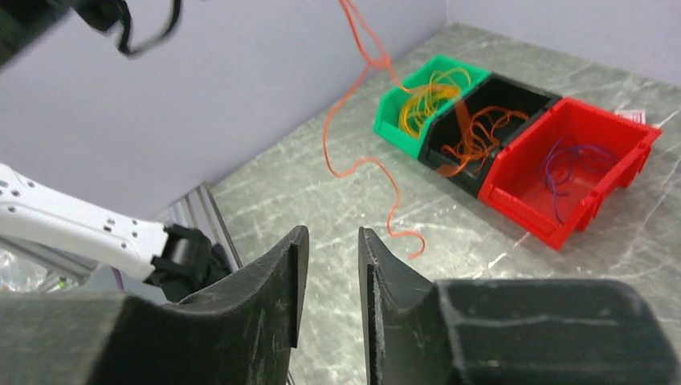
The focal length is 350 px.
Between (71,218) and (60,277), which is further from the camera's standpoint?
(60,277)

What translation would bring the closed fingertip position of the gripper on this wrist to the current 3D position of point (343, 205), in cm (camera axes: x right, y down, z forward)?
(0.0, 0.7, 44.8)

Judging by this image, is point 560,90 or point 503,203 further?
point 560,90

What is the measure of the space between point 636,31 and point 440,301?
0.707 m

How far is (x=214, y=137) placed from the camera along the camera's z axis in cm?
72.2

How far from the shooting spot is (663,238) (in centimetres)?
40.1

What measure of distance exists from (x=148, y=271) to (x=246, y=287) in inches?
16.73

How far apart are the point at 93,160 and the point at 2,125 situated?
0.126m

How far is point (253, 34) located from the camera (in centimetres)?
65.0

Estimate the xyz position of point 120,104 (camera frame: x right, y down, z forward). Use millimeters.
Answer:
(-393, -150, 601)

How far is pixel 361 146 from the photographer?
67.6 cm

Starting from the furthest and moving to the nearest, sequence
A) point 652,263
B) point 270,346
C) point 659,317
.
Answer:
1. point 652,263
2. point 659,317
3. point 270,346

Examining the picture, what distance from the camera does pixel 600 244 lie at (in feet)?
1.378

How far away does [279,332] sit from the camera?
0.296 ft

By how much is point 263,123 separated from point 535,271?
1.918 feet

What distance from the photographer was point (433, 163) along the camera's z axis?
54.4cm

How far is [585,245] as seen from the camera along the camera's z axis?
426 millimetres

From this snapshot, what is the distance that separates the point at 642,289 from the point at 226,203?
0.664 meters

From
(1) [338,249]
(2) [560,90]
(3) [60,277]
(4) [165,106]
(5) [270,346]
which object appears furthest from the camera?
(3) [60,277]

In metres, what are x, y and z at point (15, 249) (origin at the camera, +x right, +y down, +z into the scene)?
(-0.599, 0.105, 0.624)

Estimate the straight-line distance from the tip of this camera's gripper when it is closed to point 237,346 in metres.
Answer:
0.093

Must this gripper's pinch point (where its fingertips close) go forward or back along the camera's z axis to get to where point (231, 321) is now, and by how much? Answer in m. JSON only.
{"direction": "back", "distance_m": 0.094}

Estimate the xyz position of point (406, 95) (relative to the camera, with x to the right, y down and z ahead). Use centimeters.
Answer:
(10.9, -17.4, 63.1)

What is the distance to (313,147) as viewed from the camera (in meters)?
0.723

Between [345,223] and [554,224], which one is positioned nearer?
[554,224]

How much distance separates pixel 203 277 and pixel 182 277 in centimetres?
3.4

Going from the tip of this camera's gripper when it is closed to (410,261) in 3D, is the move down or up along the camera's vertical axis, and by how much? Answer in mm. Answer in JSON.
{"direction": "down", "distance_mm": 81}
